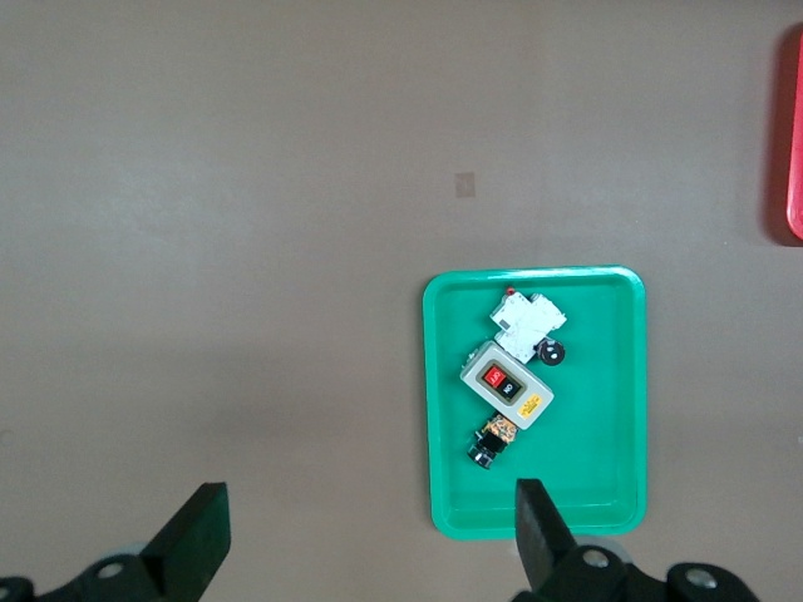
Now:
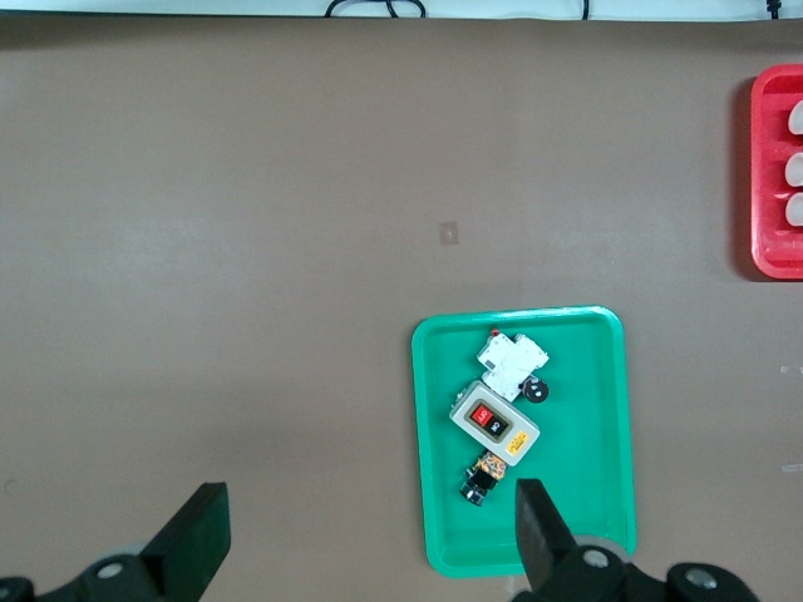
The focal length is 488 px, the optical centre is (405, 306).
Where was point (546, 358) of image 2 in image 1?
[563, 319]
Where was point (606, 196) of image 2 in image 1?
[634, 150]
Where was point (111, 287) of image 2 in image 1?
[105, 233]
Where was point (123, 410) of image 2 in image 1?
[119, 363]
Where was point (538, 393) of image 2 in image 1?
[554, 355]
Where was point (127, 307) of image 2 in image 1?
[123, 255]
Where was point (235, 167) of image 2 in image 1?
[238, 106]
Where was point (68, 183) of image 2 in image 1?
[57, 119]
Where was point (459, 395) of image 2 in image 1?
[471, 356]
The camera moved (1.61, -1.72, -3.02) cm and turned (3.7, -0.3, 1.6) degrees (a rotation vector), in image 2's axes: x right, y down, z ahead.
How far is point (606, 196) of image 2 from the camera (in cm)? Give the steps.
Same point in image 1: (634, 150)
Lens distortion: small
With the camera's turn undone = (634, 150) rotated by (-3.7, 0.3, -1.6) degrees = (629, 178)
Shift in x = 629 - 606 = 23 px
Pixels from centre = 629 - 405 = 224 px
Depth = (focal length * move right - pixels from centre * move ahead) / shift = (488 * 1.61 - 224 * (-3.02)) / 23 = (785.68 - (-676.48)) / 23 = 1462.16 / 23 = 63.6 cm
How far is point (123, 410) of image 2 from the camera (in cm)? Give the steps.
Same point in image 1: (119, 363)
Lens distortion: small
With the camera's turn undone = (119, 363) rotated by (-3.7, 0.3, -1.6) degrees = (122, 403)
Shift in y = 403 - 410 = -7 px, too small to triangulate
Depth: about 64.2 cm
